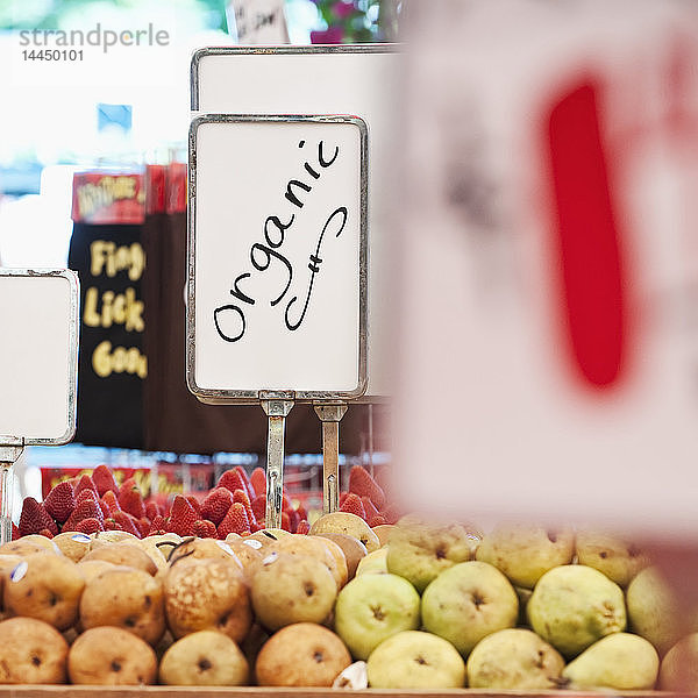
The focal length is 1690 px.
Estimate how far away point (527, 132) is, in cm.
94.5
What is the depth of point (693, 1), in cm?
91.6
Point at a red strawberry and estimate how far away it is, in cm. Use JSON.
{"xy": [61, 501], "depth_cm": 175.4}
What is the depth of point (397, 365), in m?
0.95
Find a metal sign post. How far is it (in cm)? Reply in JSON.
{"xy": [277, 275], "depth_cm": 154.1}
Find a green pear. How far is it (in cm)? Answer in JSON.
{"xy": [576, 607], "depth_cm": 119.5}
